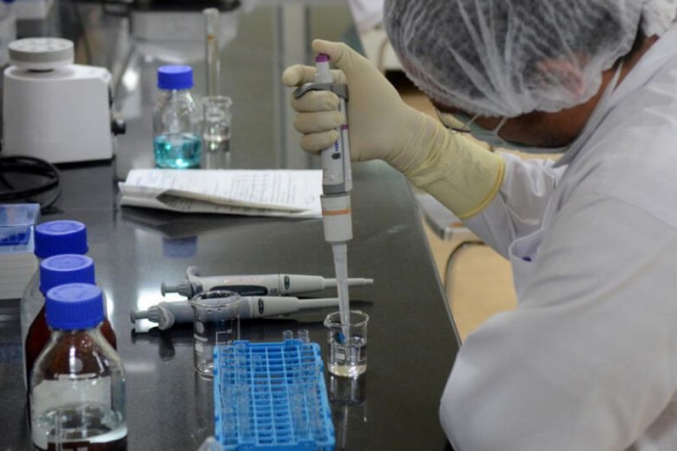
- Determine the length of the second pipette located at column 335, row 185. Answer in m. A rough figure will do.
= 0.3
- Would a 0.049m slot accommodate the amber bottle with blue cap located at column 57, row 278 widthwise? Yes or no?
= no
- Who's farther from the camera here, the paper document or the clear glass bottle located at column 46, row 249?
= paper document
